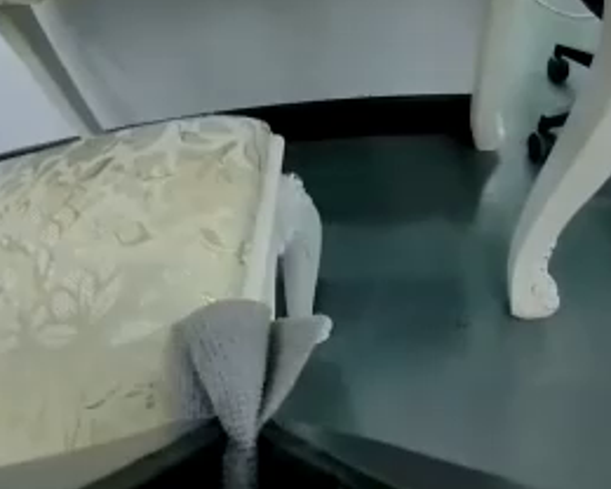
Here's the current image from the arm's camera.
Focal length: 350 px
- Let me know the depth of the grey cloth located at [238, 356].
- The grey cloth located at [238, 356] lies at roughly 10.8 cm from the camera.
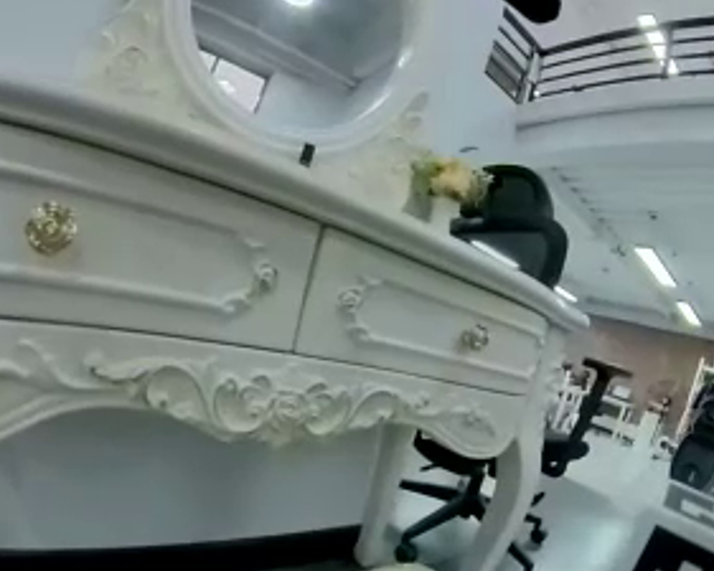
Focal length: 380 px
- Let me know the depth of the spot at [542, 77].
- The spot at [542, 77] lies at roughly 343.2 cm from the camera.
